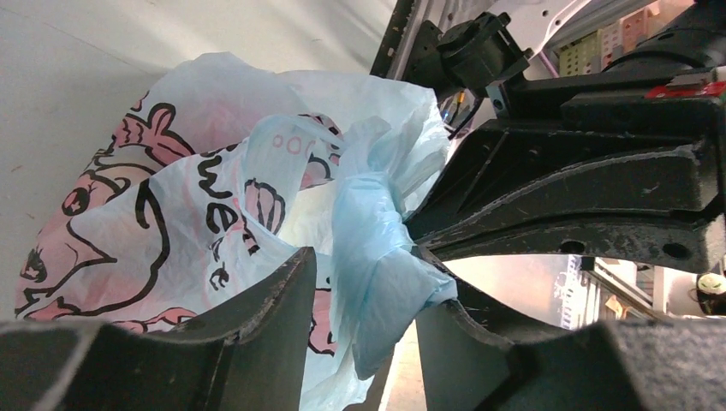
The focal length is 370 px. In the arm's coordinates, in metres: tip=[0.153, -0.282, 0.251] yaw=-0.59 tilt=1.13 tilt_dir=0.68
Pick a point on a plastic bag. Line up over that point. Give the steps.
Plastic bag: at (177, 224)
Where the gripper would land: (361, 253)
Gap right in the picture ≈ -0.057 m
Gap up in the picture ≈ 0.020 m
Picture right, in the arm's axes = (cos(yaw), sin(yaw)) = (cos(-0.59), sin(-0.59)) = (0.831, -0.556)
Picture up, in the arm's axes = (-sin(yaw), cos(yaw)) = (0.556, 0.831)
Move = gap right × picture right + gap up × picture up = -0.057 × (0.831, -0.556) + 0.020 × (0.556, 0.831) = (-0.036, 0.048) m
Goal = tip + move = (0.153, -0.282) + (-0.036, 0.048) = (0.117, -0.234) m
Length of the move = √((-0.036)² + 0.048²) = 0.060 m
Lined up already (within 0.02 m)? 0.060 ≥ 0.02, so no
